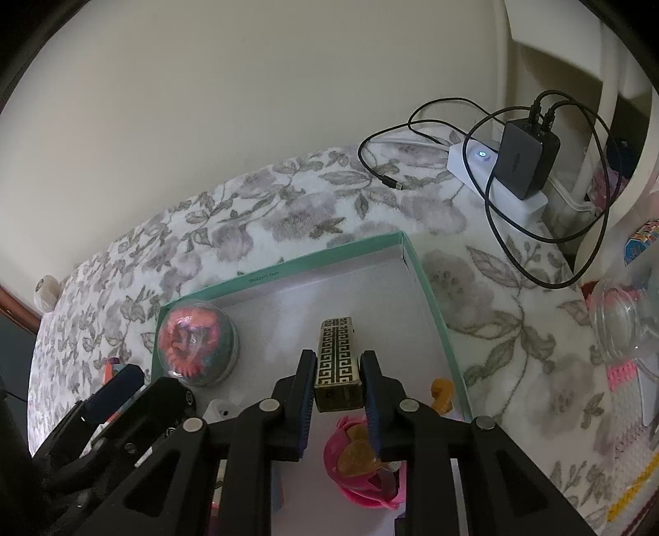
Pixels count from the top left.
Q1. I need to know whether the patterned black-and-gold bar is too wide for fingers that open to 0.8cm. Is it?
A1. yes

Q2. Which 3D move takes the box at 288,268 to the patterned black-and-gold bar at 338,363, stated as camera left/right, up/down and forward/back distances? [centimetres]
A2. 4cm to the right; 5cm down; 8cm back

